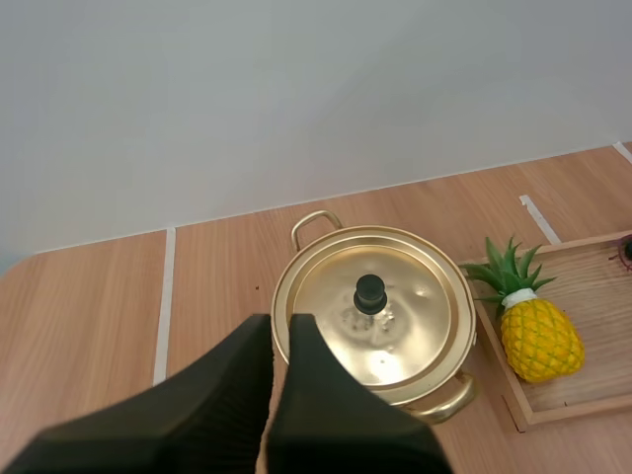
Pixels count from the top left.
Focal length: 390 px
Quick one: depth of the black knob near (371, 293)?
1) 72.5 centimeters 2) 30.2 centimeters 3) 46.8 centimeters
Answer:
2)
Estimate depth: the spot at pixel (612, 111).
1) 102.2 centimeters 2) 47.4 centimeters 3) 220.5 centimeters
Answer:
2)
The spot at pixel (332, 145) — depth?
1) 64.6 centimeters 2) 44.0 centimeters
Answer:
2)
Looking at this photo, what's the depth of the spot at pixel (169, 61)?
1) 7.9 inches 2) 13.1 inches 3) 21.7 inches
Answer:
2)
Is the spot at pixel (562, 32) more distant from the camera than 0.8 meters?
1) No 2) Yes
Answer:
1)
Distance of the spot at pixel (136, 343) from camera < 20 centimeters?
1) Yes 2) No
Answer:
2)
